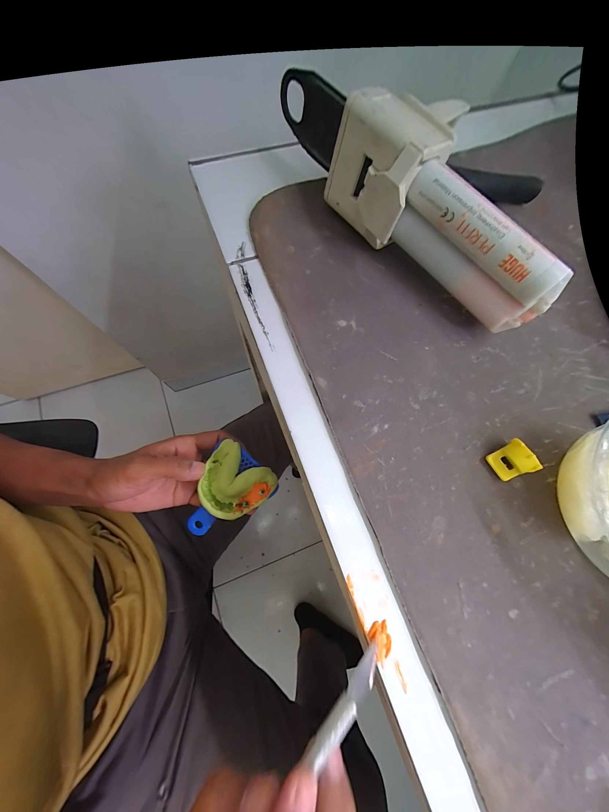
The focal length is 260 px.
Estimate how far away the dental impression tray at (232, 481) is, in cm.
25.8
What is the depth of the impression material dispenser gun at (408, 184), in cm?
17.0
